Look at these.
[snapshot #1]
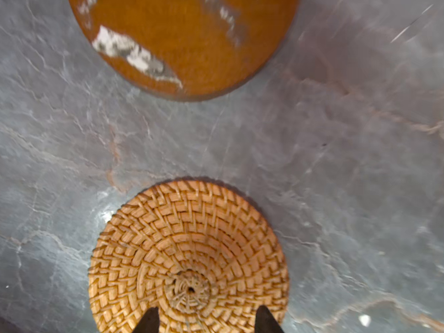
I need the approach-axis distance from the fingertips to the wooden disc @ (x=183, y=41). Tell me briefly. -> Around 61 millimetres forward.
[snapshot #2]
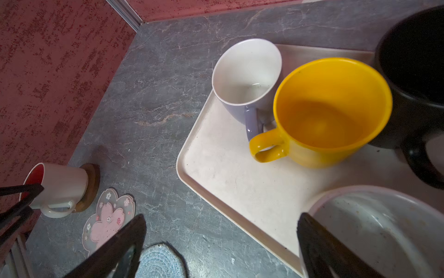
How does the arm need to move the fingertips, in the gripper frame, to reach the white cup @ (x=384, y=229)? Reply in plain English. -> To get to the white cup @ (x=384, y=229): 166 millimetres to the right, 60 millimetres down and 36 millimetres forward.
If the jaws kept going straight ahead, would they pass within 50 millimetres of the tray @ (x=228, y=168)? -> no
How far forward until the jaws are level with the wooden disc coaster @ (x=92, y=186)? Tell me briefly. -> Roughly 219 millimetres.
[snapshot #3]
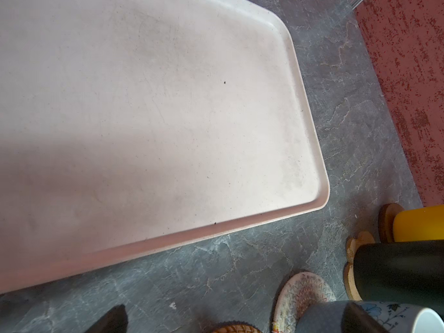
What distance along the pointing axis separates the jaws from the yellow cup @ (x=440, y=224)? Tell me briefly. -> 192 millimetres from the fingertips.
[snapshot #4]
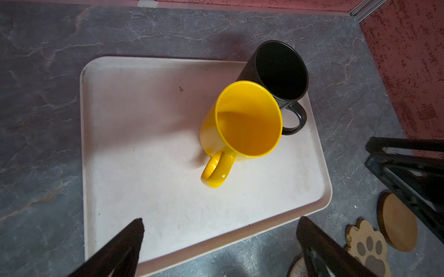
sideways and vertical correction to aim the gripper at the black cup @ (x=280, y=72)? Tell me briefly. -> It needs 94 millimetres to the right and 65 millimetres up.
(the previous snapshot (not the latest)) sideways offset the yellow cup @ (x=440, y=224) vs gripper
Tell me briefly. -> My estimate is 295 millimetres to the right.
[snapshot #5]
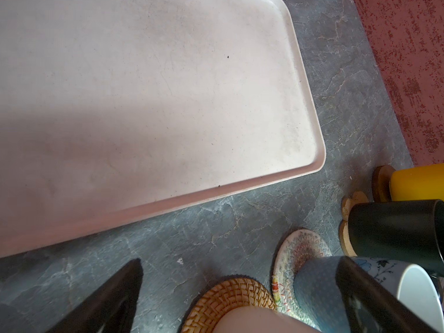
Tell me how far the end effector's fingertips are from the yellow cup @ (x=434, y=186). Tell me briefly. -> Something like 357 millimetres.
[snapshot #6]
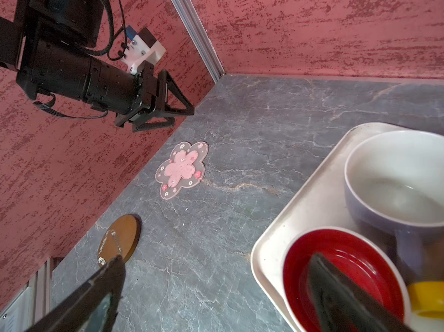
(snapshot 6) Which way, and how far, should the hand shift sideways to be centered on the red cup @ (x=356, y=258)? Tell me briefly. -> Roughly 129 millimetres to the right.
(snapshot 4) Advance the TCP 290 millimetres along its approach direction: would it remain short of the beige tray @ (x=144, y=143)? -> no
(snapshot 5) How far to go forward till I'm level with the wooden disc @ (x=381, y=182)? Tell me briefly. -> Close to 239 millimetres.
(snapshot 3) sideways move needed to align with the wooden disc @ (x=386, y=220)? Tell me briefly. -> My estimate is 257 millimetres to the right.
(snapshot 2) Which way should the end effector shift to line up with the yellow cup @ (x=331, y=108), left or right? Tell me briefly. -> The yellow cup @ (x=331, y=108)? right.
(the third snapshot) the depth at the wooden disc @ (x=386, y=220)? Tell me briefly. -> Roughly 366 millimetres from the viewpoint.
